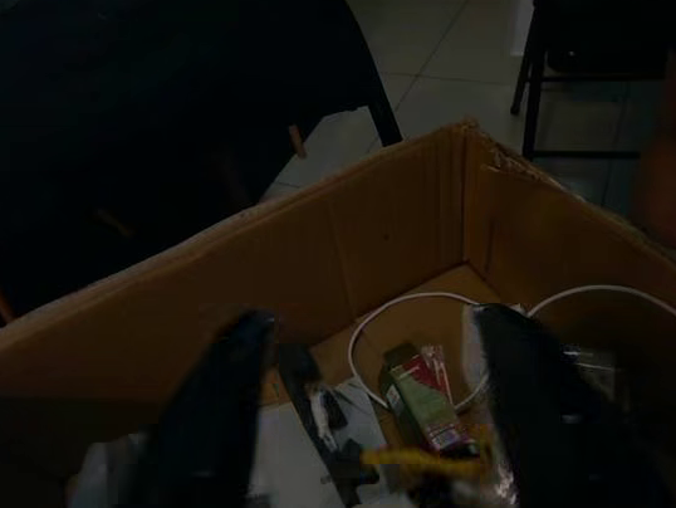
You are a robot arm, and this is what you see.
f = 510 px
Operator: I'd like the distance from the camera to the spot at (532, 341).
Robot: I'd say 0.088 m.
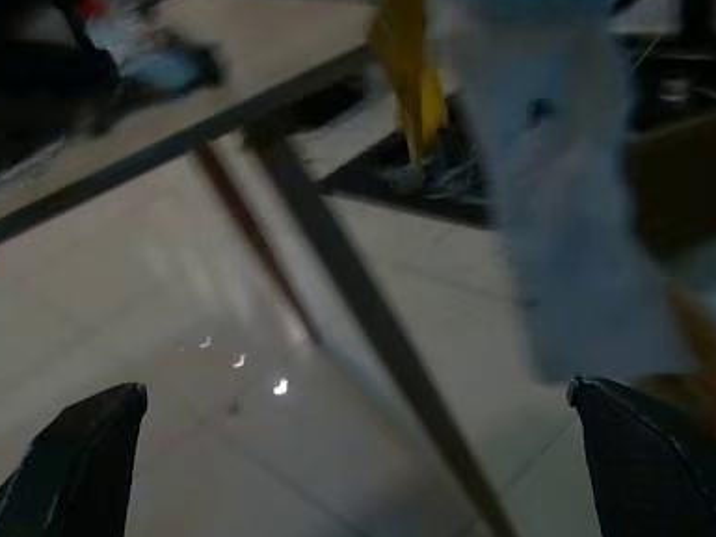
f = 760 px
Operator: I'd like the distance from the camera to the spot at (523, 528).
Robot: I'd say 1.048 m.
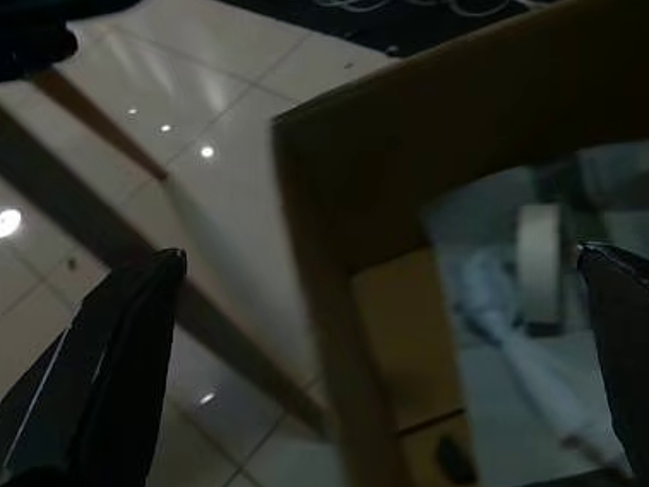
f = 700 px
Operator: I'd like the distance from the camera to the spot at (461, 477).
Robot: I'd say 0.442 m.
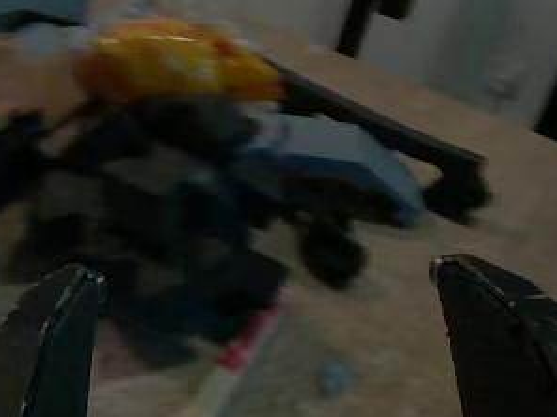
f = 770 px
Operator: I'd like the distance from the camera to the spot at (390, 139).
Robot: I'd say 0.433 m.
